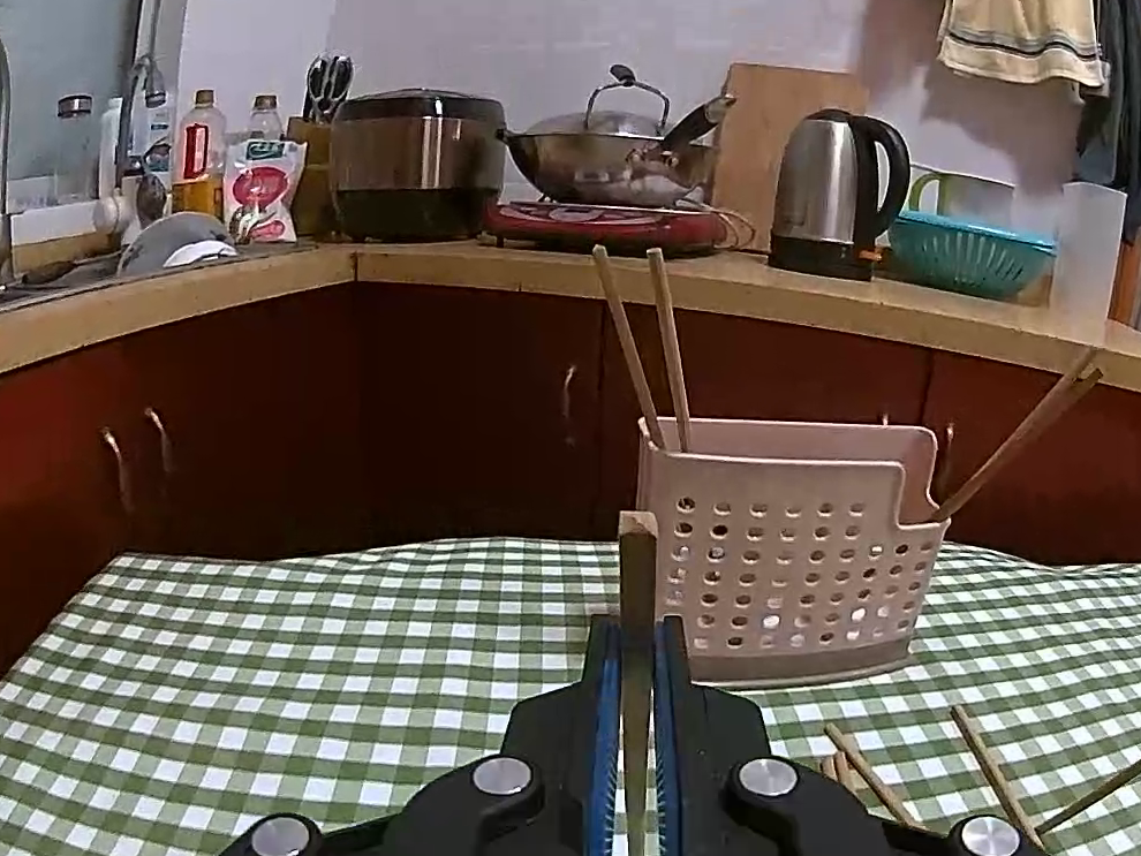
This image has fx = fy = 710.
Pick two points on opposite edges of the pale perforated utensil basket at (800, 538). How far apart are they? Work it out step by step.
Physical size ≈ 15.8 cm
Edge pixels: (788, 422), (797, 680)
Size in the image = √((797 − 788)² + (680 − 422)²) = 258 px
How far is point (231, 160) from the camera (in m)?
0.980
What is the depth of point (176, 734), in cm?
30.8
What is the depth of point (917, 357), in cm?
72.6
